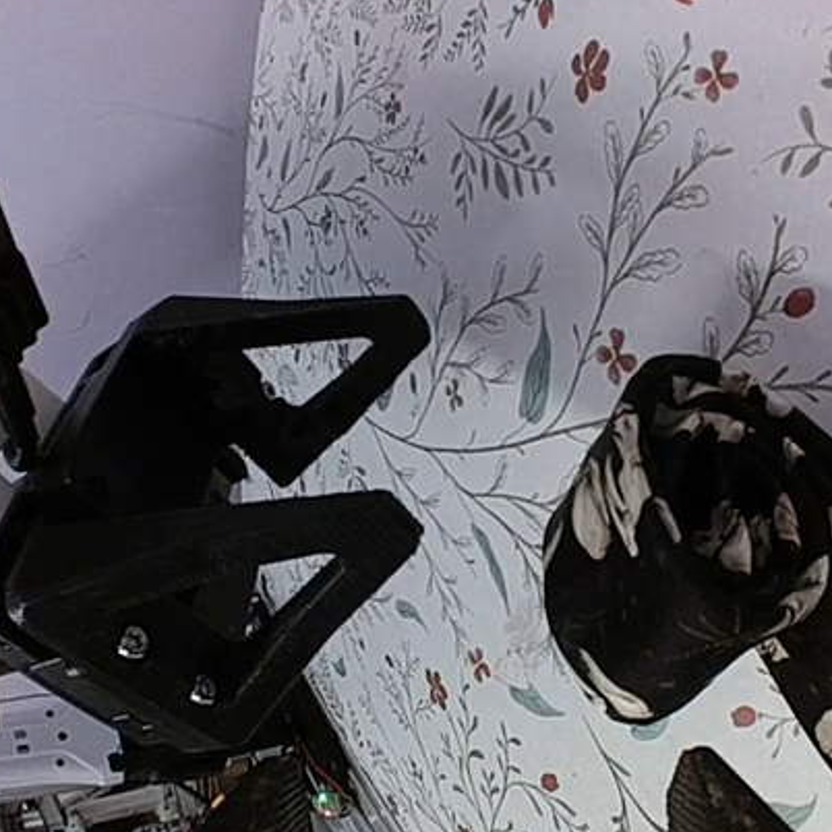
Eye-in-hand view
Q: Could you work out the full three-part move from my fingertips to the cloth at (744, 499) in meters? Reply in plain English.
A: 0.050 m right, 0.019 m up and 0.047 m forward to reach the cloth at (744, 499).
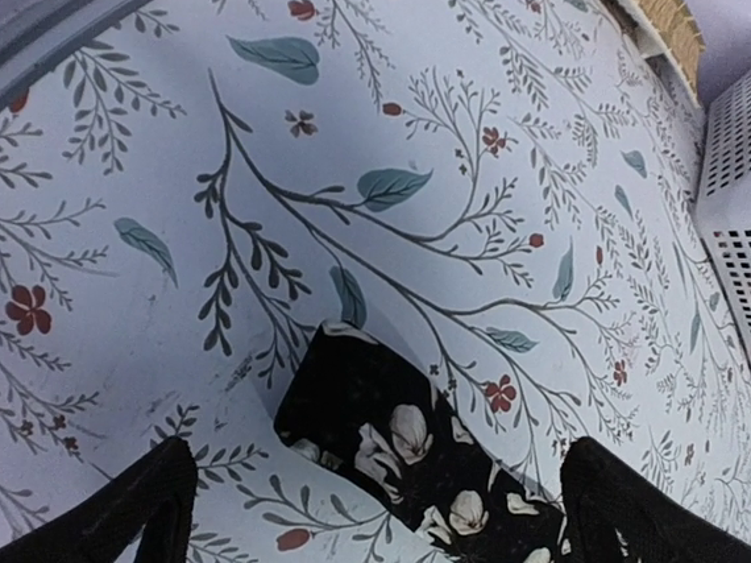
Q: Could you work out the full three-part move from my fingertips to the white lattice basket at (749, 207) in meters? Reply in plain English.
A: 0.247 m right, 0.008 m up and 0.155 m forward to reach the white lattice basket.
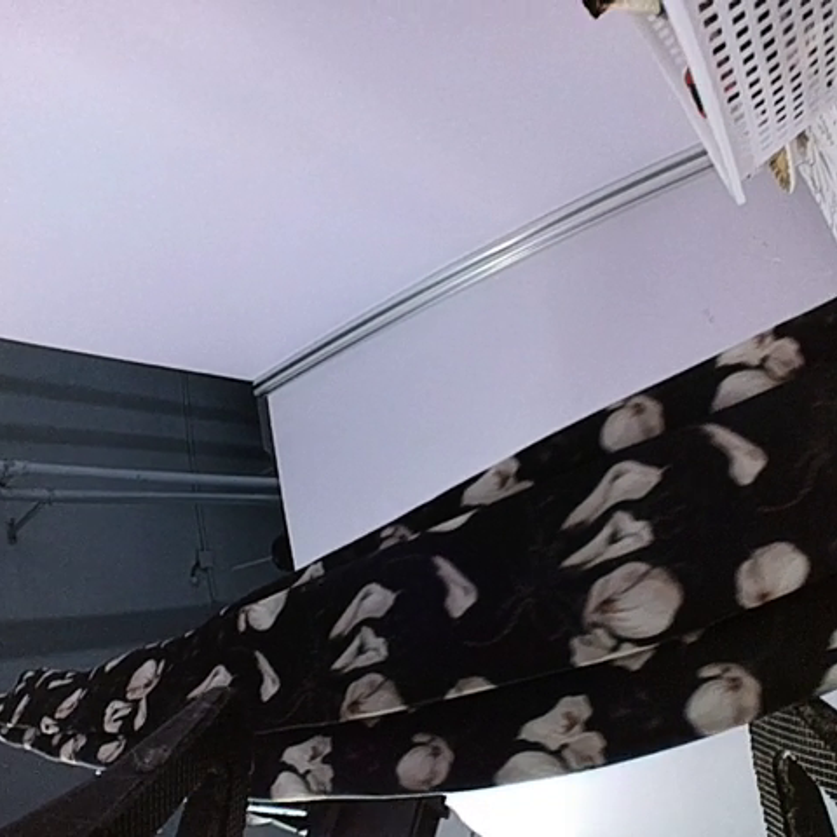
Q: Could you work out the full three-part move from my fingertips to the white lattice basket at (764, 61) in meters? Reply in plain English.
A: 0.130 m right, 0.143 m up and 0.220 m forward to reach the white lattice basket.
